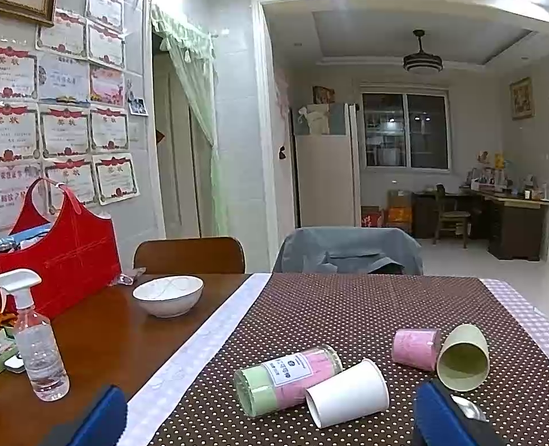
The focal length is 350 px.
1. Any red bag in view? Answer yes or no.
yes
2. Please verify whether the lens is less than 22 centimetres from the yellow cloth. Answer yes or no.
not in view
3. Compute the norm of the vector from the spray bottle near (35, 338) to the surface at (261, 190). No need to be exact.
approximately 227 centimetres
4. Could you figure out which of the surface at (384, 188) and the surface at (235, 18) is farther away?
the surface at (384, 188)
